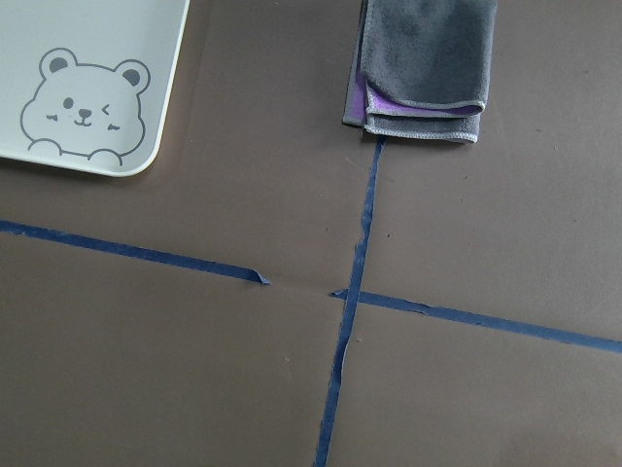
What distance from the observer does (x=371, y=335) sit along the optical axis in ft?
1.283

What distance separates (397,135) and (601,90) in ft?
0.652

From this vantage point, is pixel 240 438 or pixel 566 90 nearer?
pixel 240 438

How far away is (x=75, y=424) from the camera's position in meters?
0.380

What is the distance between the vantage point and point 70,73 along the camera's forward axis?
1.348 feet

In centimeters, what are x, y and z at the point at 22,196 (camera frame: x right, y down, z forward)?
(-25.7, -3.2, 39.9)

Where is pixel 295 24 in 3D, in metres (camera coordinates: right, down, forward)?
(-0.015, -0.193, 0.419)

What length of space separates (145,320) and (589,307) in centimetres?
39.0

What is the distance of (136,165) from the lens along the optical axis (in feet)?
1.316

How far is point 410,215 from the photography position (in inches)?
15.83

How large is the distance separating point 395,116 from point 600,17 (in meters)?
0.224

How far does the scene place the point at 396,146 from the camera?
408 mm

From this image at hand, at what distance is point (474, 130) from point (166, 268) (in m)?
0.297

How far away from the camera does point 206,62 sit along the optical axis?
1.357 feet

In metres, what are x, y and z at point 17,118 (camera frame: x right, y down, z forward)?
(-0.266, -0.103, 0.405)

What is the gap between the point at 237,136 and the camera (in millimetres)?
407

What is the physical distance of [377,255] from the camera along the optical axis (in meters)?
0.398

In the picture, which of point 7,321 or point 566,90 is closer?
point 7,321

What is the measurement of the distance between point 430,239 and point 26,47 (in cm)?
41.0

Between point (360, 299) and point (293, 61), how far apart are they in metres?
0.225

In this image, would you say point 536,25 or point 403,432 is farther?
point 536,25
